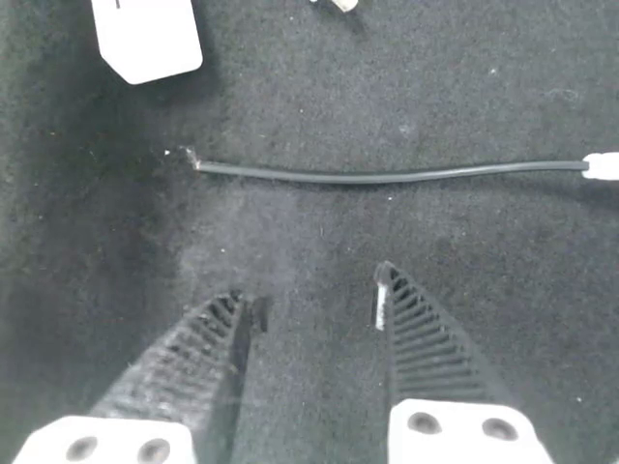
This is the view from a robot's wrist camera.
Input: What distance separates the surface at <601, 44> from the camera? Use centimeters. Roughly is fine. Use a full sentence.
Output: From the lens, the surface at <601, 44> is about 15 cm away.
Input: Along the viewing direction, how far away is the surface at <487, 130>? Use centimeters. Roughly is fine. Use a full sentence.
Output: Relative to the camera, the surface at <487, 130> sits at a depth of 16 cm.
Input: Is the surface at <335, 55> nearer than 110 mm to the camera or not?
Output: no
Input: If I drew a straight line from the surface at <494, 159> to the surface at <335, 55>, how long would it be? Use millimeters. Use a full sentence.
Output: The actual distance between the surface at <494, 159> and the surface at <335, 55> is close to 69 mm.
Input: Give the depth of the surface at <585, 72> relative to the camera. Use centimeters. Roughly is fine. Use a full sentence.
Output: From the viewpoint of this photo, the surface at <585, 72> is 15 cm away.
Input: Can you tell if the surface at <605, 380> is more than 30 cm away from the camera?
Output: no
